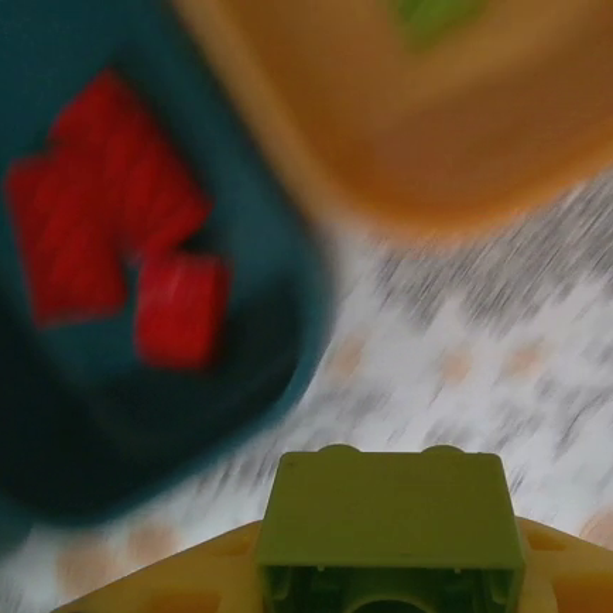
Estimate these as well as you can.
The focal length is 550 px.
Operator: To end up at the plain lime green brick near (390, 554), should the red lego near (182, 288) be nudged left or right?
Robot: right
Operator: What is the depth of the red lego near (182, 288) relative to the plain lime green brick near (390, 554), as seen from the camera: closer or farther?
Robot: farther
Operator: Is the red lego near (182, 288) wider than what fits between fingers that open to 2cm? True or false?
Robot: true
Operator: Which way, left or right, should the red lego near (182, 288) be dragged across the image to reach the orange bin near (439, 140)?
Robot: right
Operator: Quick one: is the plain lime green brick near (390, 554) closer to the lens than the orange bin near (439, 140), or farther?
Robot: closer
